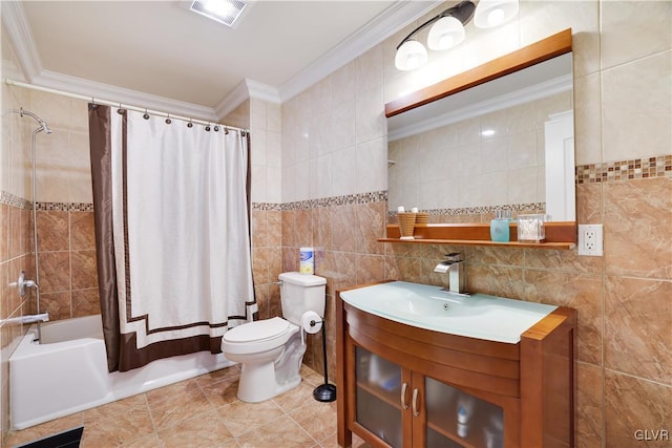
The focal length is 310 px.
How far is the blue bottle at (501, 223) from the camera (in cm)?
126.5
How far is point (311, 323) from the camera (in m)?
2.129
